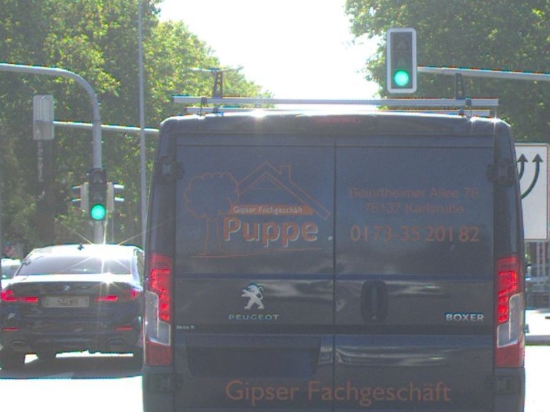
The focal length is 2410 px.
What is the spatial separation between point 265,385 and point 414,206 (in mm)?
1182

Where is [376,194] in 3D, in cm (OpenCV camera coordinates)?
(52, -6, 1228)

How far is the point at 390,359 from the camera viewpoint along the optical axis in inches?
483

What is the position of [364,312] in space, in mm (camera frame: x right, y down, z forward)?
(460, 542, 12260)

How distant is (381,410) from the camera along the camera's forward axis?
40.2 ft

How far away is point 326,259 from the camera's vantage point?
40.3 feet

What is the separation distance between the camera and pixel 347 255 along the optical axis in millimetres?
12313

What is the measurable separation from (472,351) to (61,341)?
15.1 metres

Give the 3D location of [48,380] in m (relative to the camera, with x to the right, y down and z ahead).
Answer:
(-2.36, 1.81, 25.26)

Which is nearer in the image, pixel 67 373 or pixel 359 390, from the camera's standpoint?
pixel 359 390

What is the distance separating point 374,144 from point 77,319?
15041mm

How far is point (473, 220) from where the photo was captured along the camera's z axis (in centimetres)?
1228

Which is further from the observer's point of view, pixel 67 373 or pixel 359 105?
pixel 67 373

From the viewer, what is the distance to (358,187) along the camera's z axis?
12.3 metres

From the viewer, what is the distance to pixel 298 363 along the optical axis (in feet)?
40.6

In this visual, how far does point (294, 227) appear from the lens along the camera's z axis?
12.3 m

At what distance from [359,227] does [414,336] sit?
0.62 m

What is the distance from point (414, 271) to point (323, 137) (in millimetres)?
825

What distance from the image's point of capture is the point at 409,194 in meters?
12.3

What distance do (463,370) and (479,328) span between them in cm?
23
